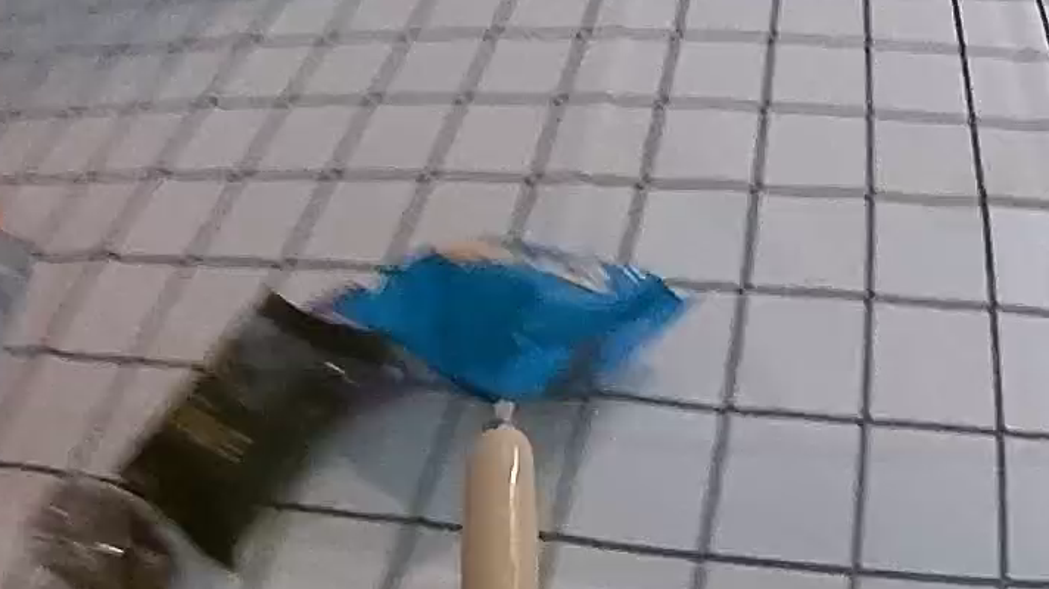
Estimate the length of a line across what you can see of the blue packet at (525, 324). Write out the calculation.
Real size ≈ 7.9 cm
Opposite edges: (357, 287), (636, 349)
Size in the image = √((636 - 357)² + (349 - 287)²) = 286 px
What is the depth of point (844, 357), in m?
0.30
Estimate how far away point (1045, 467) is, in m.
0.26
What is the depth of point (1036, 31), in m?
0.38
